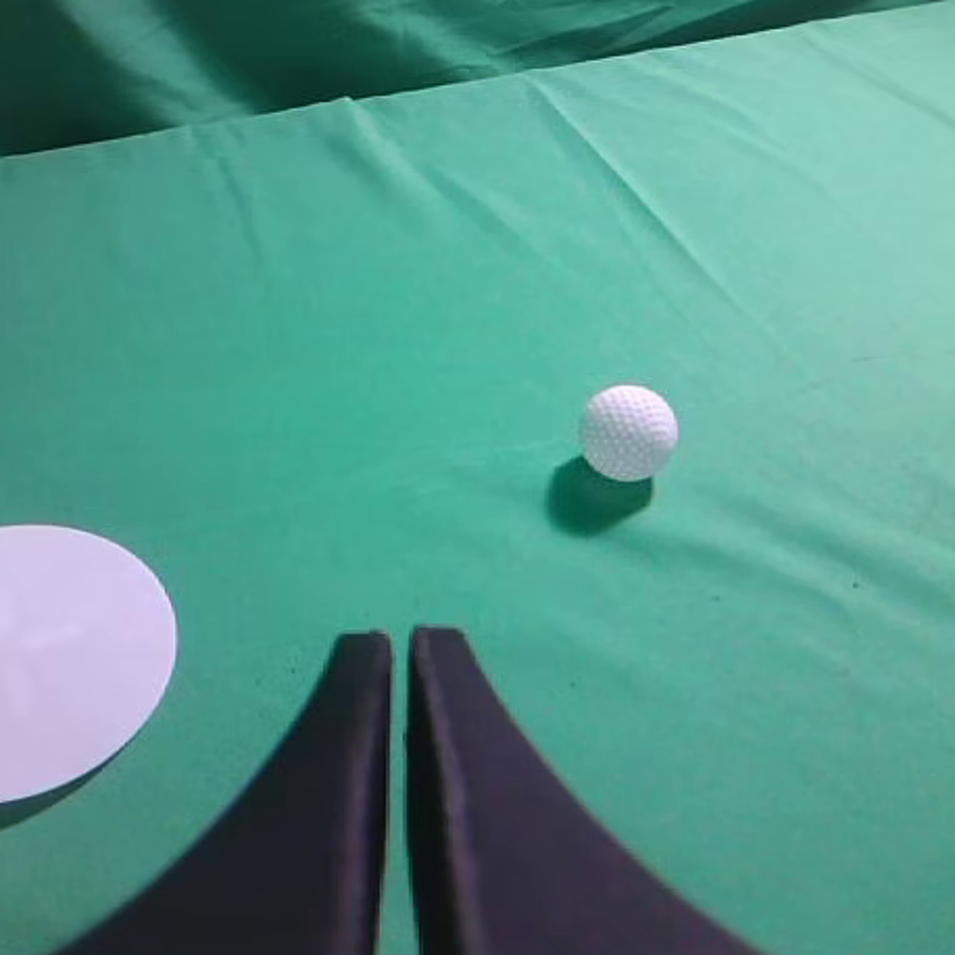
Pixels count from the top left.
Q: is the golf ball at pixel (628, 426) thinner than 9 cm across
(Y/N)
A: Y
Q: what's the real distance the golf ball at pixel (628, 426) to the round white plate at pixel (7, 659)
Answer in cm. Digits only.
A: 25.1
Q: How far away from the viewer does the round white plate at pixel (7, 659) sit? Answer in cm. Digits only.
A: 37.2
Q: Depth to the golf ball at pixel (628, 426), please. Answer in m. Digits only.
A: 0.410
